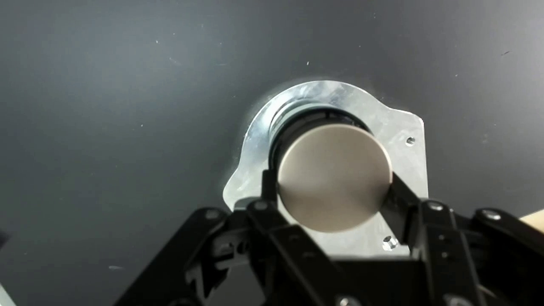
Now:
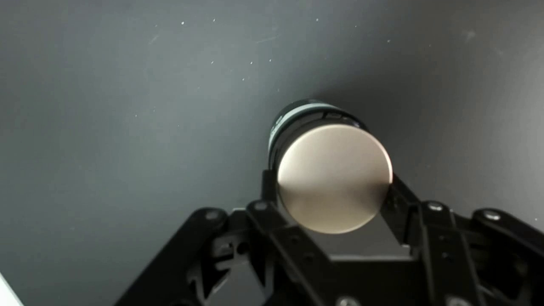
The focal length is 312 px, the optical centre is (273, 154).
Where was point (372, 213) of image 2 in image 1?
moved
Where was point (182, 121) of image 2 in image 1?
out of view
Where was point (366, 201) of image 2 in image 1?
moved
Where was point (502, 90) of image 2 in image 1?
out of view
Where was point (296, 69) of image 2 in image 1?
out of view
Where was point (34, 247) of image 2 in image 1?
out of view
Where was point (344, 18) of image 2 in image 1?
out of view
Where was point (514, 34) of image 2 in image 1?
out of view
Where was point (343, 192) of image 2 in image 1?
moved
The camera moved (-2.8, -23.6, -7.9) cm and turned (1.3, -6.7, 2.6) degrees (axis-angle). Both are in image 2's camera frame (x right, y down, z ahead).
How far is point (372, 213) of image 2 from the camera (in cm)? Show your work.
Same point in image 1: it moved, so can't triangulate
Depth: about 15.3 cm
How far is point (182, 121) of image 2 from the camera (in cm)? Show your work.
Same point in image 1: out of view, so can't triangulate
Depth: about 31.8 cm
